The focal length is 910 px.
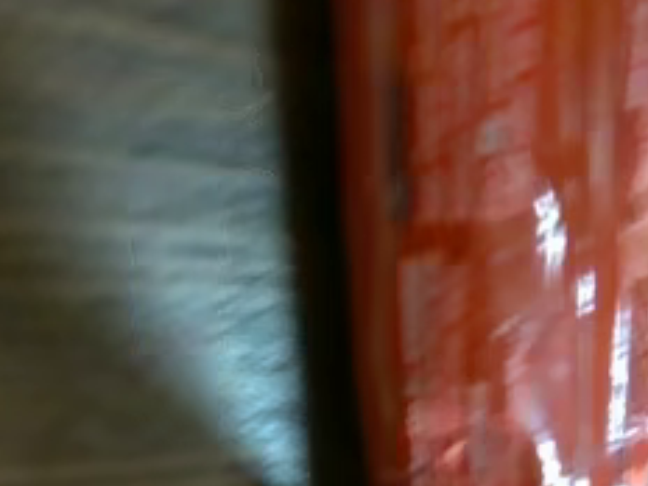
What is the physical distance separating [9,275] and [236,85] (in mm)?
21

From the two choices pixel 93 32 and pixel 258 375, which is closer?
pixel 93 32

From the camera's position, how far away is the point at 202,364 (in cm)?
7.5

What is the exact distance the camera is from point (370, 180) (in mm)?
66

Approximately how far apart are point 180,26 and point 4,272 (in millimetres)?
21

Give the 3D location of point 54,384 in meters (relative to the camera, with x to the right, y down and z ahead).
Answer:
(-0.021, 0.011, 0.069)

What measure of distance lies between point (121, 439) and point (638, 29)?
0.167 feet

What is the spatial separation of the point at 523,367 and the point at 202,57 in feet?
0.111

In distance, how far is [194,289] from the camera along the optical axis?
0.071 metres

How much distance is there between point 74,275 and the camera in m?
0.065

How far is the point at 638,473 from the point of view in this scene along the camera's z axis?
86 mm

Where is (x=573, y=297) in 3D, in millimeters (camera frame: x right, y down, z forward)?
(19, 4, 70)

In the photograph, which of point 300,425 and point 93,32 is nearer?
point 93,32

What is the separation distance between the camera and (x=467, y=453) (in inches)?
2.93

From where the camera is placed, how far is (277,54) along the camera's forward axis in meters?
0.065

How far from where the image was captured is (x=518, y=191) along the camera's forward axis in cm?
6.4

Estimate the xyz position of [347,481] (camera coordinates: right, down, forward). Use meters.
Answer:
(0.002, 0.025, 0.092)

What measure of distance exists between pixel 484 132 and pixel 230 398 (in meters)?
0.032

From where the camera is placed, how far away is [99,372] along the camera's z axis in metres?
0.070
